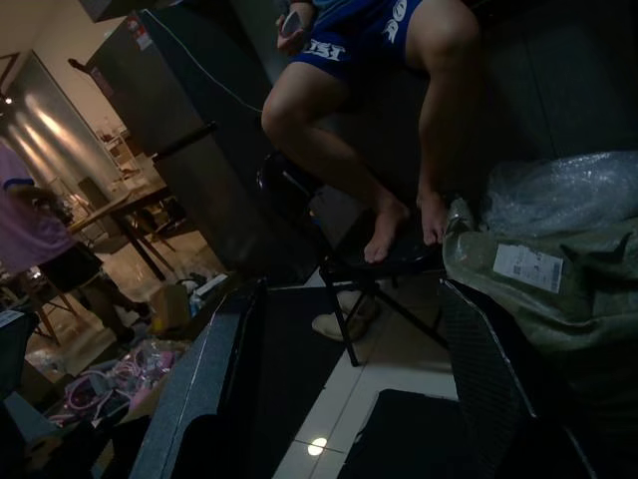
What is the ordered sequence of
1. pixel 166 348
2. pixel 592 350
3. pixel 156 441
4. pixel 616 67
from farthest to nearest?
1. pixel 166 348
2. pixel 616 67
3. pixel 592 350
4. pixel 156 441

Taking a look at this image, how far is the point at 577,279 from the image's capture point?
680mm

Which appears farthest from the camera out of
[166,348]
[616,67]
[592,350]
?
[166,348]

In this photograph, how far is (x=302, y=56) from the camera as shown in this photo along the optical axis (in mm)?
1052

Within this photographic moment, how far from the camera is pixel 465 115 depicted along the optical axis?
87.3 centimetres

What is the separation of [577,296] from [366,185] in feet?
1.842

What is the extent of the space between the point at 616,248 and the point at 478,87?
400mm

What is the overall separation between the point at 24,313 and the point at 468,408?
281 mm

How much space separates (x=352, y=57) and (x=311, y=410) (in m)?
1.017

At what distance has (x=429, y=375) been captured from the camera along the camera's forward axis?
112.3cm

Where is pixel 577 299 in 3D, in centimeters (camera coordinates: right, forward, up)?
(43.2, 67.7, -11.7)

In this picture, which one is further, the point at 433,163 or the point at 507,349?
the point at 433,163

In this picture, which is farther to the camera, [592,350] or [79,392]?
[79,392]

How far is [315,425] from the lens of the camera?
116.5cm

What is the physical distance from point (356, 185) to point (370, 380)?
591 millimetres

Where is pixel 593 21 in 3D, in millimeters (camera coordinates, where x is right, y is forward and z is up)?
(598, 891, 457)

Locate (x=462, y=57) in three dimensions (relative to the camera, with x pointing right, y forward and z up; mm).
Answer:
(272, 779, 333)

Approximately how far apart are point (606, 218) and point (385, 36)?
25.11 inches

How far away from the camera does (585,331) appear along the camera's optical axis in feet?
2.165

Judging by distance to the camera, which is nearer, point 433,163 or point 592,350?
point 592,350

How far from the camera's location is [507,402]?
72 mm

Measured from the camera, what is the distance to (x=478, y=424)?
0.081 m

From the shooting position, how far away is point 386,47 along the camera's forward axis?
39.67 inches
